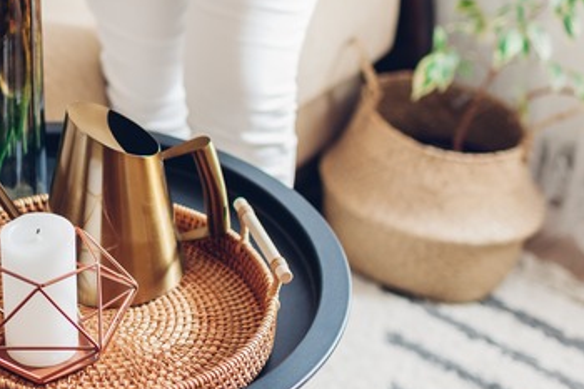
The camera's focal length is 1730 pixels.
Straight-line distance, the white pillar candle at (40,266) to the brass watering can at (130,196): 0.4 ft.
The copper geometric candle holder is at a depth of 4.8 ft.
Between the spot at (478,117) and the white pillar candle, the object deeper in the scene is the spot at (478,117).
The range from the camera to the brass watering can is 4.8 ft.
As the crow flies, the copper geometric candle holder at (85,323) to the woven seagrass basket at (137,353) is 0.2 ft.
